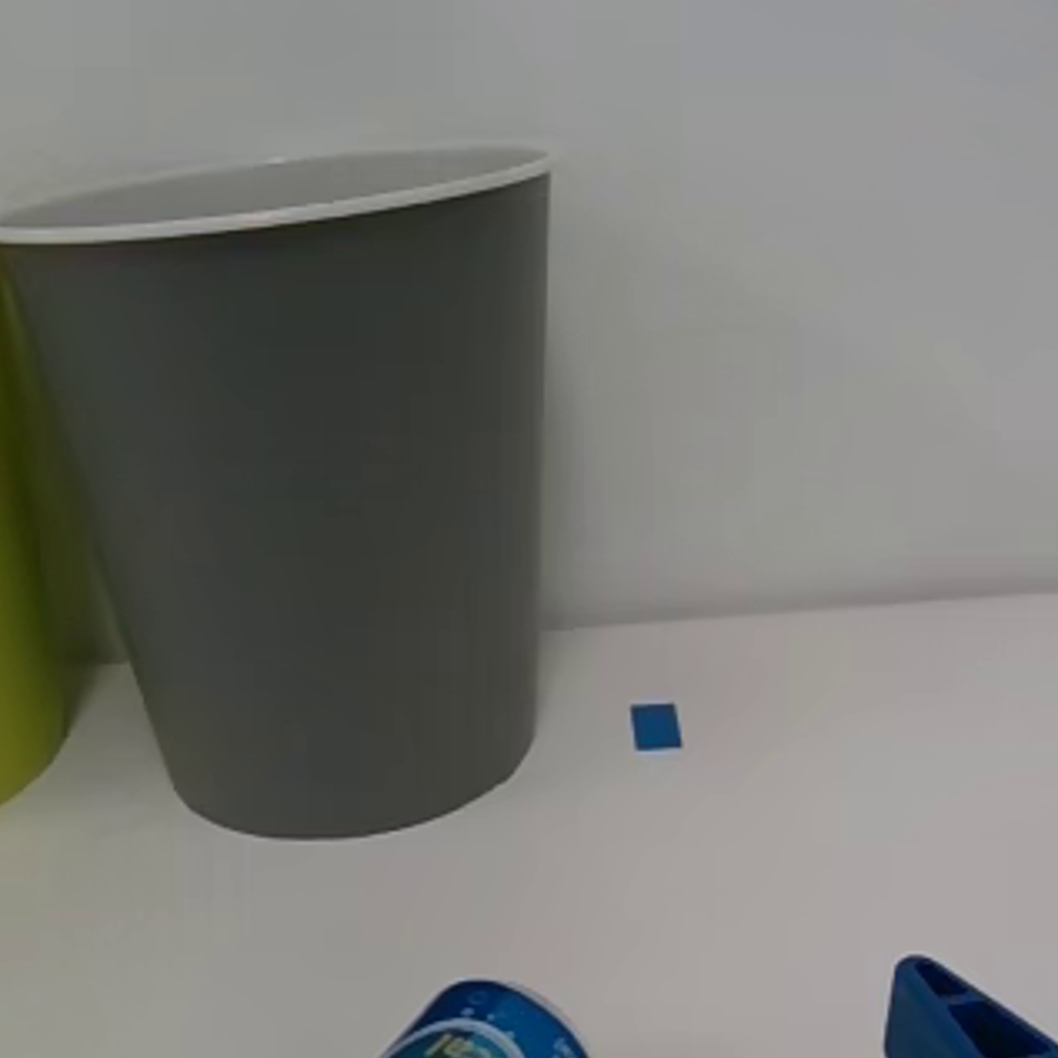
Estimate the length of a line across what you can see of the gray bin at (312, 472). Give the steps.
True size: about 28.0 cm
Edges: (260, 164), (333, 835)
Size in pixels = sqrt((333 - 260)^2 + (835 - 164)^2) = 675 px
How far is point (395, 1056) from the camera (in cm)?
31.8
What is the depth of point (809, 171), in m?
0.551
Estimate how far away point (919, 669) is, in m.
0.564
